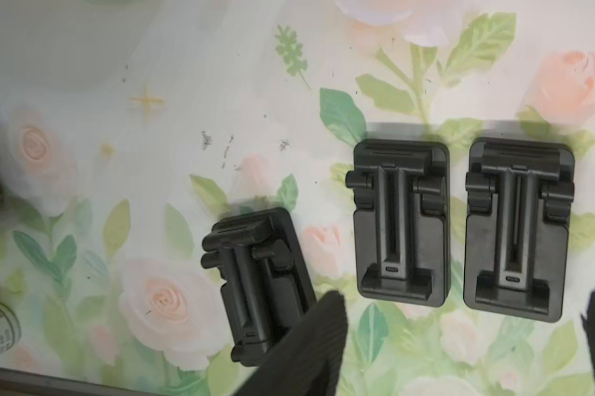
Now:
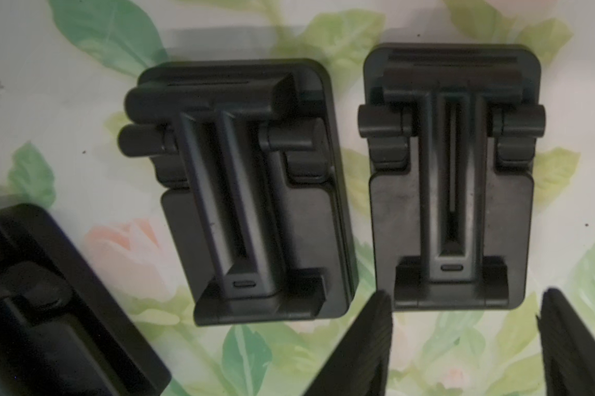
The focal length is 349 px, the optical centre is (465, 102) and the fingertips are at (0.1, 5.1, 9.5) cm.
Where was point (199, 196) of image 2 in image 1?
[378, 213]
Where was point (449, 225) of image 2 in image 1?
[513, 253]
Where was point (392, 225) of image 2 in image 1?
[477, 248]
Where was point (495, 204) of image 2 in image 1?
[542, 243]
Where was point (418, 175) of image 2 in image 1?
[496, 217]
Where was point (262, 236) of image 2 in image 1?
[405, 242]
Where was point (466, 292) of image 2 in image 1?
[521, 298]
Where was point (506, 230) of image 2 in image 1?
[549, 263]
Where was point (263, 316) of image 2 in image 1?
[398, 293]
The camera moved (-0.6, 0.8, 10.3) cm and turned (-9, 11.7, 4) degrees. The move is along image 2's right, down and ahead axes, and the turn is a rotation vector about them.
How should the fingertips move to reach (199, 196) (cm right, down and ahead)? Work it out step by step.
Match in image 1: (378, 213)
Lens distortion: small
With the camera's turn undone = (378, 213) rotated by (9, -11.7, -4) degrees = (309, 169)
Shift in x = 309 - 199 = 110 px
Pixels from centre = 309 - 465 = -156 px
Depth = (focal length * move right - pixels from centre * move ahead) / shift = (349 * (-0.6) - (-156) * 10.3) / 110 = (-209.4 - (-1606.8)) / 110 = 1397.4 / 110 = 12.7 cm
Right of the camera: about -9.7 cm
Down from the camera: about 3.2 cm
From the fingertips = (right, down, depth) - fingertips = (-9.7, 3.2, 12.7) - (0.1, 5.1, 9.5) = (-9.8, -1.9, 3.2) cm
Would closing now pinch that exact spot? no
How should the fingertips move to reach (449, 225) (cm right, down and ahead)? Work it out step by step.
Match in image 1: (513, 253)
Lens distortion: small, but non-square pixels can throw off triangulation
Estimated depth: about 14.9 cm
Right of the camera: about -0.7 cm
Down from the camera: about 4.9 cm
From the fingertips = (right, down, depth) - fingertips = (-0.7, 4.9, 14.9) - (0.1, 5.1, 9.5) = (-0.8, -0.2, 5.4) cm
Would closing now pinch that exact spot? no
